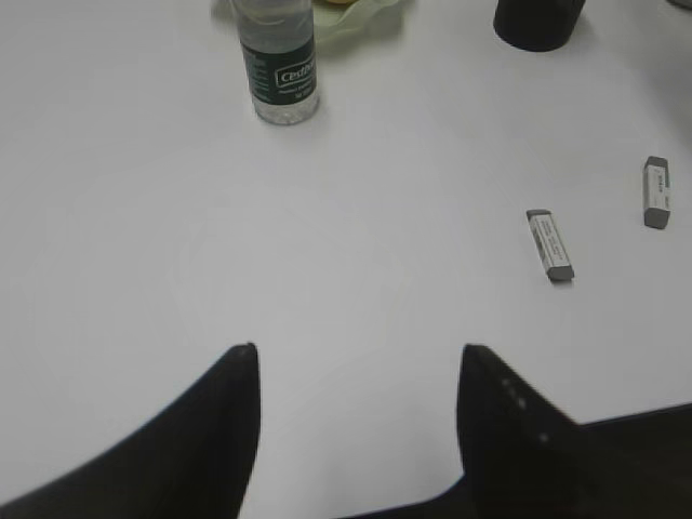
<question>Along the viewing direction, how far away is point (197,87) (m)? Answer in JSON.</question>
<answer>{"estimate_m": 0.49}</answer>
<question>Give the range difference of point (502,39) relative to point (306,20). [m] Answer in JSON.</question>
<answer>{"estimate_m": 0.14}</answer>
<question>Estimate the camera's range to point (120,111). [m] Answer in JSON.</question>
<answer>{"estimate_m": 0.47}</answer>
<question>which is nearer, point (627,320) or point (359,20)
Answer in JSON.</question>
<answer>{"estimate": "point (627,320)"}</answer>
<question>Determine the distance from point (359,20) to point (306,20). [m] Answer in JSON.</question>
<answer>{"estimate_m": 0.13}</answer>
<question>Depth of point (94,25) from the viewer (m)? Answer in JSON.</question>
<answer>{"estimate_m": 0.54}</answer>
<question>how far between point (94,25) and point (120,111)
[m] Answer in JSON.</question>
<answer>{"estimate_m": 0.13}</answer>
